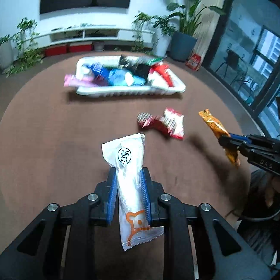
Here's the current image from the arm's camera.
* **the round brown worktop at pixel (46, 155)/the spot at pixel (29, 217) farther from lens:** round brown worktop at pixel (46, 155)
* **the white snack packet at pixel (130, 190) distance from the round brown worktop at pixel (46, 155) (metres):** 0.157
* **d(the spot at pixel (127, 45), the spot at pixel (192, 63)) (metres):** 1.256
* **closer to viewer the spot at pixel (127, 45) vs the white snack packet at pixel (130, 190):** white snack packet at pixel (130, 190)
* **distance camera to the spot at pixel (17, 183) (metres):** 0.133
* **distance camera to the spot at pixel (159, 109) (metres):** 0.292
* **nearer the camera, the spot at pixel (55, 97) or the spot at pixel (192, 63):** spot at pixel (55, 97)
